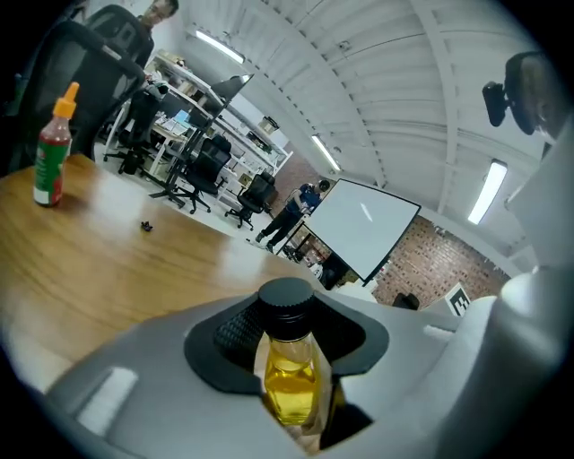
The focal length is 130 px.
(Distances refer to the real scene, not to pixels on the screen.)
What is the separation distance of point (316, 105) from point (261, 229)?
10.132 feet

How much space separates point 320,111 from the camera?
2356mm

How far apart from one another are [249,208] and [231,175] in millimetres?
805

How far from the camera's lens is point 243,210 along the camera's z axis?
2.768 m

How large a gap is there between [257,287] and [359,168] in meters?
4.145

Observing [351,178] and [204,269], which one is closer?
[204,269]

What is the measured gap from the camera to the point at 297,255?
128.78 inches

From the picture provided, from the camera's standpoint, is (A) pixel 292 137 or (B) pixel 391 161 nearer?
(B) pixel 391 161

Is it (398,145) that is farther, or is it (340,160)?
(340,160)

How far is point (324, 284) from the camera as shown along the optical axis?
2.495m

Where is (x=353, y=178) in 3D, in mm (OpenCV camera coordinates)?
(2091, -1499, 3857)

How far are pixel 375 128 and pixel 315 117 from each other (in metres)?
1.495

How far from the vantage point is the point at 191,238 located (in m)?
0.294

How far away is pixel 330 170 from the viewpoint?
15.104 feet

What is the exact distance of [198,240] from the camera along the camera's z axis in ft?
1.005

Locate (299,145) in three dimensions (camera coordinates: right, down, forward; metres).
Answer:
(0.375, -2.505, 3.807)

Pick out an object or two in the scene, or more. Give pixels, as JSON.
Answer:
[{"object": "bottle", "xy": [290, 385]}]

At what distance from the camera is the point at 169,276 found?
0.178 metres
